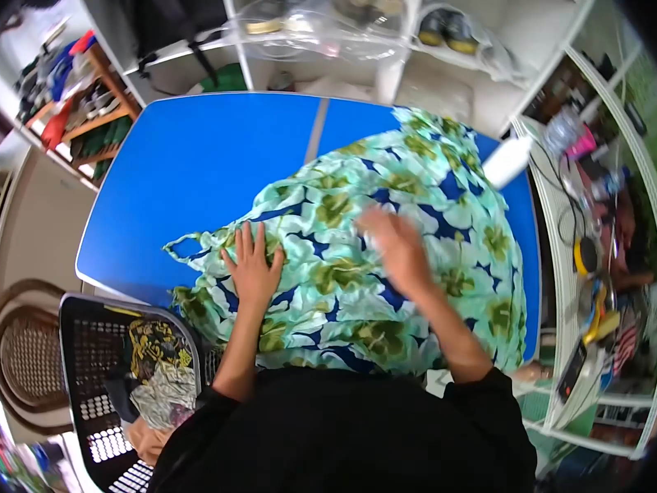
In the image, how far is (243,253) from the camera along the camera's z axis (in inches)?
16.80

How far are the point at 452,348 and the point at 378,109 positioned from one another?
22.14 inches

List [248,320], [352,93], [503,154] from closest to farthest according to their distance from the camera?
1. [248,320]
2. [503,154]
3. [352,93]

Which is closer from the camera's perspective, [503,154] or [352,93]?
[503,154]

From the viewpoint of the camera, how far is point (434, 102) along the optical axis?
0.763 meters

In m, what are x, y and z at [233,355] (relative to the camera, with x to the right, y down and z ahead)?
(-0.142, 0.165, 0.337)

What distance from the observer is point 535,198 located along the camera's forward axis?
504mm

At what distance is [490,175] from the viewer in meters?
0.507

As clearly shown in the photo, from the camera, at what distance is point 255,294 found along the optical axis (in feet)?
1.264

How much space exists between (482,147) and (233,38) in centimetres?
69.0

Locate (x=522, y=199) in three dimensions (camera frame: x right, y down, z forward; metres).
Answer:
(0.516, -0.126, 0.510)

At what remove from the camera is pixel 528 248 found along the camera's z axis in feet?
1.575

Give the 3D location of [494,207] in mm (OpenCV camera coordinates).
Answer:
(379, -90, 480)

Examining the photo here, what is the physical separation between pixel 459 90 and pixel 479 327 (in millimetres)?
852

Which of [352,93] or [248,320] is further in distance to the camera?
[352,93]

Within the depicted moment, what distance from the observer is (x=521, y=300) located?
0.424 meters

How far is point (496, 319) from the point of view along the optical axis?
0.432 m

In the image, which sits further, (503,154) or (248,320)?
(503,154)

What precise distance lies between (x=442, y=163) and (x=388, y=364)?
436 millimetres

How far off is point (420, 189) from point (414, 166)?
0.054 meters

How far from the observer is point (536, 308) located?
1.439 ft

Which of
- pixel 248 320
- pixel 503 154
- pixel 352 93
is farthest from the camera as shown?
pixel 352 93

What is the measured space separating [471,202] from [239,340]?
1.750 feet
